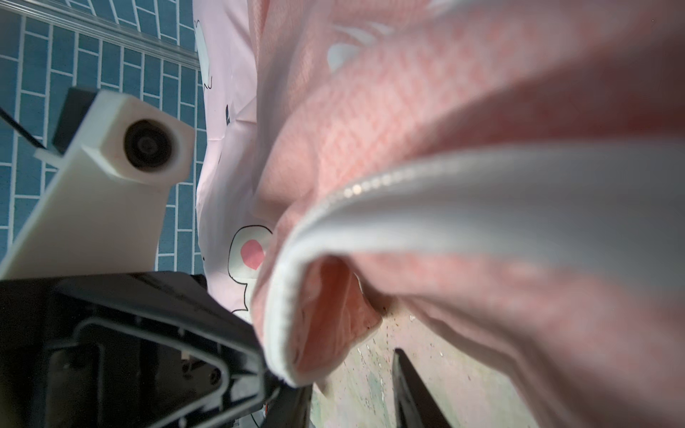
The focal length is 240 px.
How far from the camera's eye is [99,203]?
0.317 feet

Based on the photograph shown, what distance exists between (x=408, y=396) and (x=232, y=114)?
334 mm

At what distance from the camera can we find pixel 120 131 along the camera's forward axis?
0.091 metres

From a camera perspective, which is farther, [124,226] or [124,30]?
[124,30]

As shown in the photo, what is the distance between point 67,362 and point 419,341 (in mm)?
187

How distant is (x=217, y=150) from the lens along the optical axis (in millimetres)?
378

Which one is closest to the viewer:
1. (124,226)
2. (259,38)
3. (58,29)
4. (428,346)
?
(124,226)

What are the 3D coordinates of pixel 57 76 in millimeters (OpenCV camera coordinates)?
(-661, -309, 557)

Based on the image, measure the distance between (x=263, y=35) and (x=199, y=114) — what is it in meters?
0.656

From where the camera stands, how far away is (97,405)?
0.264ft

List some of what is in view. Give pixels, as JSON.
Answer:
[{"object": "zipper", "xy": [370, 186]}]

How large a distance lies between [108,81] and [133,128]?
2.556ft

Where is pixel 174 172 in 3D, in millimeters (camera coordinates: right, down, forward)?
(-76, -20, 109)

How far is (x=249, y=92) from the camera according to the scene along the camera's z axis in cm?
27.2

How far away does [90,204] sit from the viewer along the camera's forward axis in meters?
0.094

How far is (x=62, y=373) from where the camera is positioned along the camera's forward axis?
0.246 feet

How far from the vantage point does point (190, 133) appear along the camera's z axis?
11.2 cm

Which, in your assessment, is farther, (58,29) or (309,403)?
(58,29)
